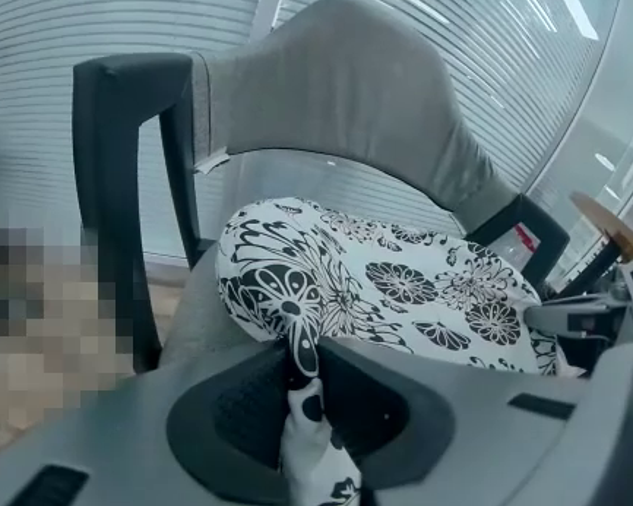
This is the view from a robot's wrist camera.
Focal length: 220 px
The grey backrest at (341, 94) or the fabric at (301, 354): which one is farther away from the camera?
It's the grey backrest.
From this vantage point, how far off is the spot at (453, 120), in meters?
Its depth is about 0.315 meters.
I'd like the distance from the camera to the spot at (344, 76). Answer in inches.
10.5 inches.
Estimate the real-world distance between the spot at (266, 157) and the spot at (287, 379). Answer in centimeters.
Close to 47.9 centimeters.
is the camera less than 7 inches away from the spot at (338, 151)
no
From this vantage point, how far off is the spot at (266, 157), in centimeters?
Around 47.0 centimeters.
